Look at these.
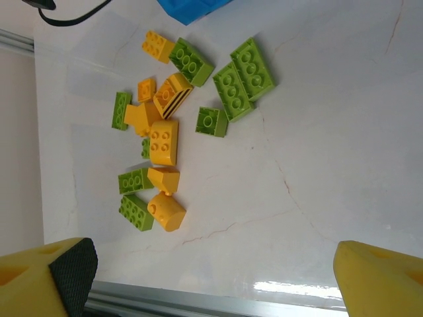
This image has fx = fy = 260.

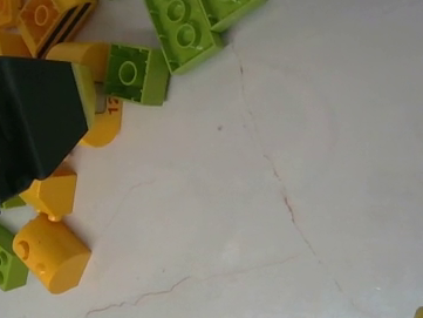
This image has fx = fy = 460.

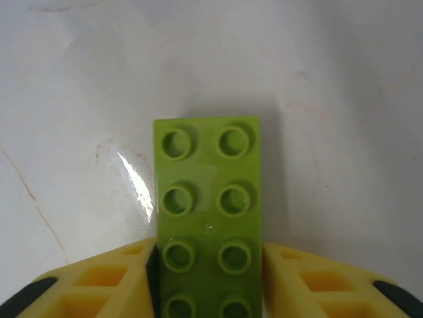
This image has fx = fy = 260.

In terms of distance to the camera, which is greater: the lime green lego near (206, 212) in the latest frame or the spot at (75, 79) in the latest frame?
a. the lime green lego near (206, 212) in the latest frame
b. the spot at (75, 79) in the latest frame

b.

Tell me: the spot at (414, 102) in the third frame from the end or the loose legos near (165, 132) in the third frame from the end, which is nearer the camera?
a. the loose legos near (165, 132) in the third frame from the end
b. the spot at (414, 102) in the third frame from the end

b.

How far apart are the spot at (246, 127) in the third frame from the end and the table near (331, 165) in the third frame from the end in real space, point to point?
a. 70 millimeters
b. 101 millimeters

b.

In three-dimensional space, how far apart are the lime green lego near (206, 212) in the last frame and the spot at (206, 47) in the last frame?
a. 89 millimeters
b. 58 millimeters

b.

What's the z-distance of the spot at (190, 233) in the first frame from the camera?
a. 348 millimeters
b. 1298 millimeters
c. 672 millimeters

a.

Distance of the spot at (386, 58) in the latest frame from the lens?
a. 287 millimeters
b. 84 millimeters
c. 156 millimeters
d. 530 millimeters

b.

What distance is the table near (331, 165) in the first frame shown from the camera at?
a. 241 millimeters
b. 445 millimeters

a.

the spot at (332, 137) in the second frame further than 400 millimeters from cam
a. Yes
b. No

b.

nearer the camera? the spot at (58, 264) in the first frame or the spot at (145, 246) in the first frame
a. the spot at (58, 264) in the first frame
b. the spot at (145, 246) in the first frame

a.

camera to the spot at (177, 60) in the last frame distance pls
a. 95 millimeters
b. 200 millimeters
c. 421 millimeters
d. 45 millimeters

a.

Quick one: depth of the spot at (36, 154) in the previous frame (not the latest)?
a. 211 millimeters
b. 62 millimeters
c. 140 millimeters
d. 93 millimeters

a.

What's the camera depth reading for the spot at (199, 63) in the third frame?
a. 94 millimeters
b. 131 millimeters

a.

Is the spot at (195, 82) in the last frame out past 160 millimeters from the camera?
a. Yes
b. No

b.

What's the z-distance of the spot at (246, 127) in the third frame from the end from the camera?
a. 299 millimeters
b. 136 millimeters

a.

